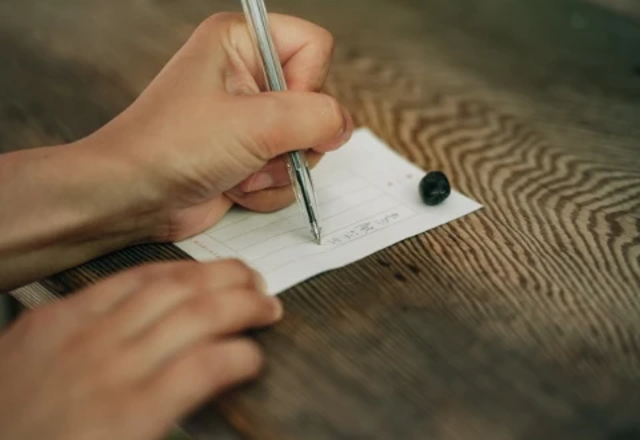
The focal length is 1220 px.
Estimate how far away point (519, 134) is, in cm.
64.3
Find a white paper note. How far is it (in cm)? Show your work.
Position in the image: (347, 216)
Endpoints: (198, 259), (456, 192)
Size in the image = √((456 − 198)² + (259 − 192)²) = 267 px
Real size ≈ 12.5 cm
Distance = focal length × real size ÷ size in the image = 1220 × 12.5 ÷ 267 = 57.1 cm
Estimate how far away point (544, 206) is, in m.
0.577
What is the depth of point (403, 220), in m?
0.567
